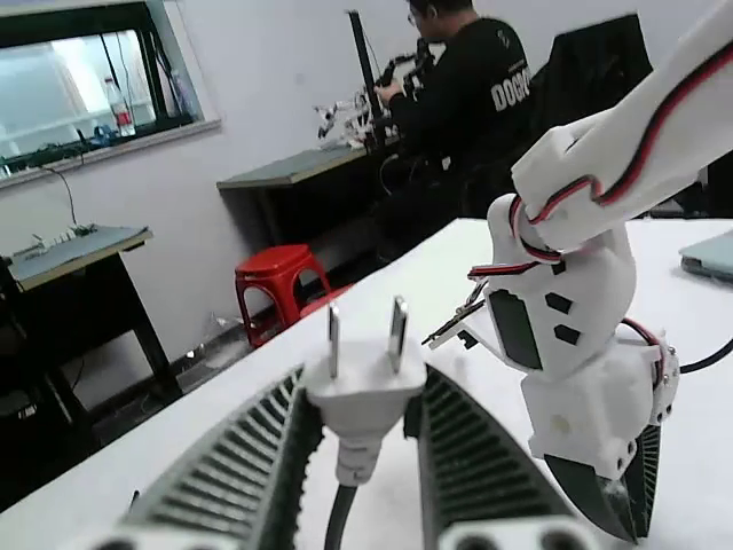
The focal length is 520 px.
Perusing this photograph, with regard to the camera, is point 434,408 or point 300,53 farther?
point 300,53

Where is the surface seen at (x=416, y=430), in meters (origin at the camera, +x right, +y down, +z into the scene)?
(0.013, 0.035, 0.112)

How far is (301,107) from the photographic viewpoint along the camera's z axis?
244.2 centimetres

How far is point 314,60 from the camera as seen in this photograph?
245.3 centimetres

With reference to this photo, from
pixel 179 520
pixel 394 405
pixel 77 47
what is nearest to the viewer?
pixel 179 520

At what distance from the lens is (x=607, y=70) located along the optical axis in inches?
51.16

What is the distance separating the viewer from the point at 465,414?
4.13 inches

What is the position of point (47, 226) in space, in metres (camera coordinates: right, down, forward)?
(-1.081, -0.153, 1.837)

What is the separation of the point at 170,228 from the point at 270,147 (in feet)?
1.937

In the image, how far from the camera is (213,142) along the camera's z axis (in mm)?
2187

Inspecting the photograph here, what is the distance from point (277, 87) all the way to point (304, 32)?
0.297m

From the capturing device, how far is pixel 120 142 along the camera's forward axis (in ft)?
6.442

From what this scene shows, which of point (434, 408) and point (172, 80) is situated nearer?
point (434, 408)

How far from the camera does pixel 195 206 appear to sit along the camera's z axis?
2.165 m

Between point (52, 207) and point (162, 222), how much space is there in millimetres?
385

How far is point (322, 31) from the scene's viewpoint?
246.1cm

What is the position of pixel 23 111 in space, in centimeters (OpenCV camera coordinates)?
(-116.1, -55.3, 182.5)

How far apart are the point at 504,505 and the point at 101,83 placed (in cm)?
223.2

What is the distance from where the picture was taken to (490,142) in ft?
4.791

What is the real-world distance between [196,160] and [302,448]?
86.50 inches

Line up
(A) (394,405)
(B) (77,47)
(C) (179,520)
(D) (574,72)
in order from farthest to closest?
(B) (77,47) → (D) (574,72) → (A) (394,405) → (C) (179,520)

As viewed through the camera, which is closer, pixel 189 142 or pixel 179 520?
pixel 179 520

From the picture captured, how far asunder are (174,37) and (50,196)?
29.79 inches
